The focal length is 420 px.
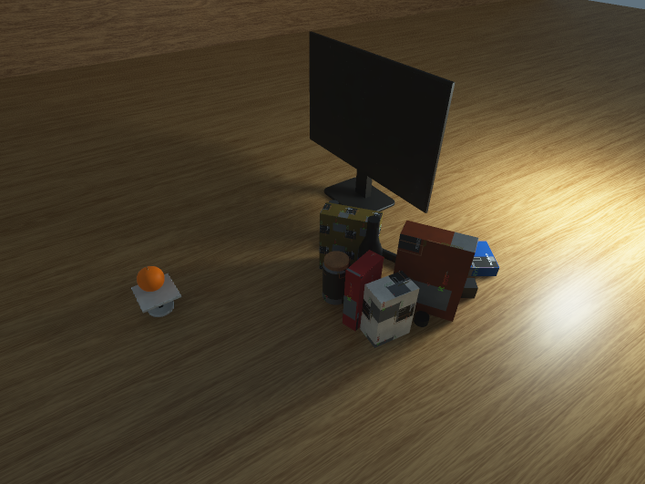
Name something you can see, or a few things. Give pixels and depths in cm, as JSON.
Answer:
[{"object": "box", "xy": [388, 308], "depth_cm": 91.7}, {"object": "cap", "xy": [421, 318], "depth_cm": 103.6}]

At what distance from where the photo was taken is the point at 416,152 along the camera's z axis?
3.872ft

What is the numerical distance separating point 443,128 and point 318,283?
519mm

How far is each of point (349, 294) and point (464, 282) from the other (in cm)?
26.5

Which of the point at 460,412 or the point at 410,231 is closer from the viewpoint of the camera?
the point at 460,412

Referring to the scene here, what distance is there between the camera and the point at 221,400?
87.7 centimetres

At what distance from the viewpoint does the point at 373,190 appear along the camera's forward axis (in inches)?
59.67

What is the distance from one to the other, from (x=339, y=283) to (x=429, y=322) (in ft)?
0.810

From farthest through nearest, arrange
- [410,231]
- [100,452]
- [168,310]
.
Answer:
[168,310] → [410,231] → [100,452]

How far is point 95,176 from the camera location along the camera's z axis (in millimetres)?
1595

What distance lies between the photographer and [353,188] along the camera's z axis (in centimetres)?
152.9

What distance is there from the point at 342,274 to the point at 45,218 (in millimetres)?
1043

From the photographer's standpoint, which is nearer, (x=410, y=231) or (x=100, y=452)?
(x=100, y=452)

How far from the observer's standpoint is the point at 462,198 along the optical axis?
4.930 ft

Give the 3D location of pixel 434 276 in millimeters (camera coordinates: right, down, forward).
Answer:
(265, 82, 996)

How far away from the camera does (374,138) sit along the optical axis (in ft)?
4.279

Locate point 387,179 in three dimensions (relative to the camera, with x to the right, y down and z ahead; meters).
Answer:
(0.205, -0.196, 1.324)

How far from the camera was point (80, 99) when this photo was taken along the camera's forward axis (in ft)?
7.248
